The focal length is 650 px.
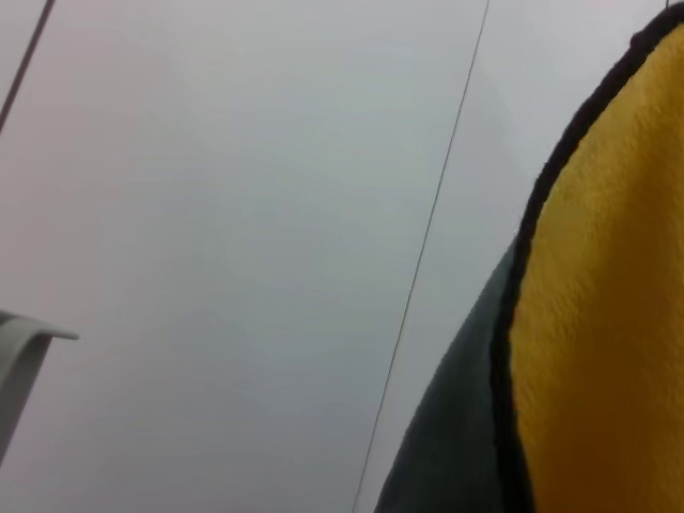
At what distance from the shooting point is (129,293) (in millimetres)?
401

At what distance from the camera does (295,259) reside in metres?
0.492

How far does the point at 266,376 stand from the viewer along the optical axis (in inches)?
18.78

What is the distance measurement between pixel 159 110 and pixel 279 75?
10.4cm

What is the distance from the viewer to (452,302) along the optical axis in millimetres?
640

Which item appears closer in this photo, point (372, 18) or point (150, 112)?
point (150, 112)

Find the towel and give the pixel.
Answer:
(609, 321)

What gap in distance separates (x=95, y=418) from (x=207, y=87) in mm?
221

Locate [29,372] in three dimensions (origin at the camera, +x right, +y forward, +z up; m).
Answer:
(-0.097, 0.209, -0.036)

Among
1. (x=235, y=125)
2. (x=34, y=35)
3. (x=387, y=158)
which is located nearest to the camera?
(x=34, y=35)

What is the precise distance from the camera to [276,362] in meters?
0.483

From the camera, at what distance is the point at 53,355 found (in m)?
0.374

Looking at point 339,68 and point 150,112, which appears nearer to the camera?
point 150,112

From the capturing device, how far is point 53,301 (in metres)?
0.371

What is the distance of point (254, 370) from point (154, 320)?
0.090 meters

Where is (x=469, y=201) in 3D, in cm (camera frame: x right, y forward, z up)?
(13.6, 65.6, 5.9)

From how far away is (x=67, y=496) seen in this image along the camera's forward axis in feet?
1.261

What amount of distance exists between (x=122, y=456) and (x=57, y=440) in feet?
0.142
